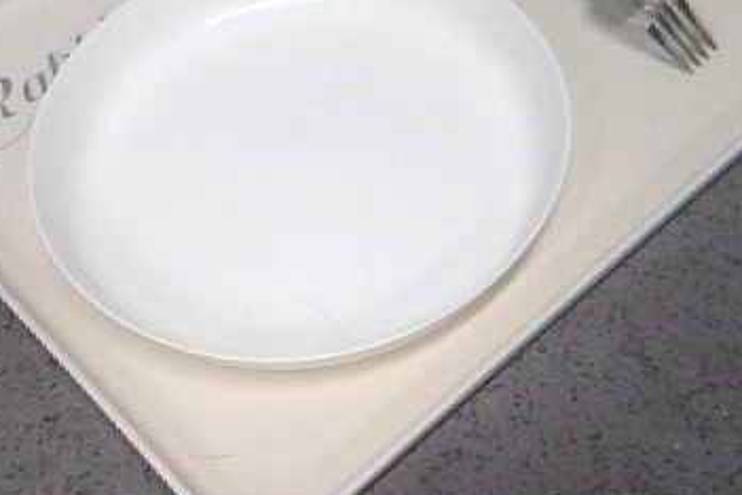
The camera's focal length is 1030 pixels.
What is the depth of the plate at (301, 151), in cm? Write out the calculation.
Physical span ≈ 18.3 cm
Edge pixels: (35, 206), (568, 100)
Span in the image = √((568 - 35)² + (206 - 100)²) = 543 px
Depth = focal length · physical span / span in the image = 1030 · 18.3 / 543 = 34.7 cm
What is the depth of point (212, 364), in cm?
33.2
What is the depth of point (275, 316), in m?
0.336
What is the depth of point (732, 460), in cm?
30.1
